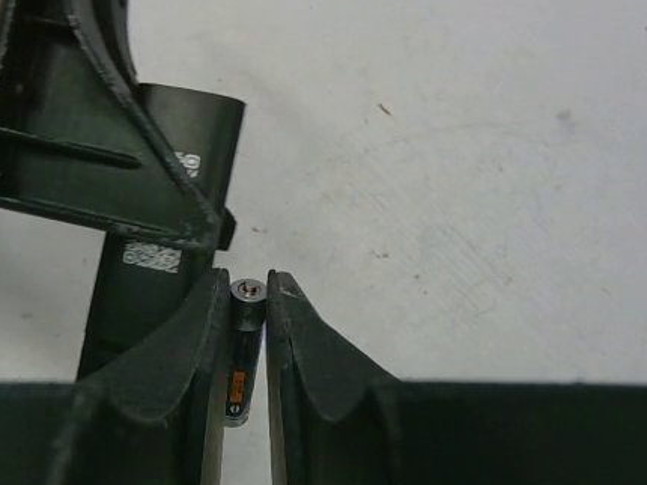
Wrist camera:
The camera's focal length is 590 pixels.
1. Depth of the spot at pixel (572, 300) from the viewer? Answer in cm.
It's 38.3 centimeters away.
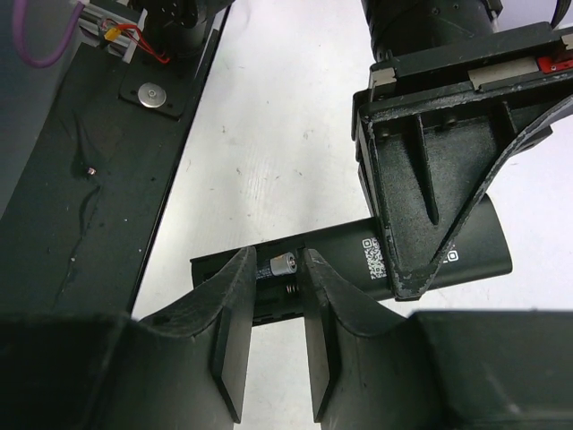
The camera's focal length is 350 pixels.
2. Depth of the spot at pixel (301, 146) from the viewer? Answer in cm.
It's 45.1 centimeters away.
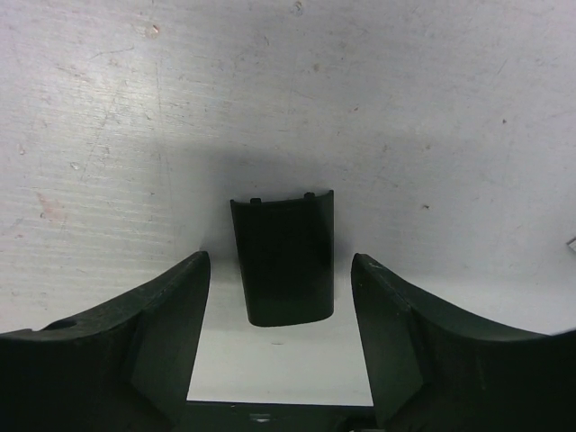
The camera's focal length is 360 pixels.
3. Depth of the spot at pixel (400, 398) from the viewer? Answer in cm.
It's 8.7 centimeters away.
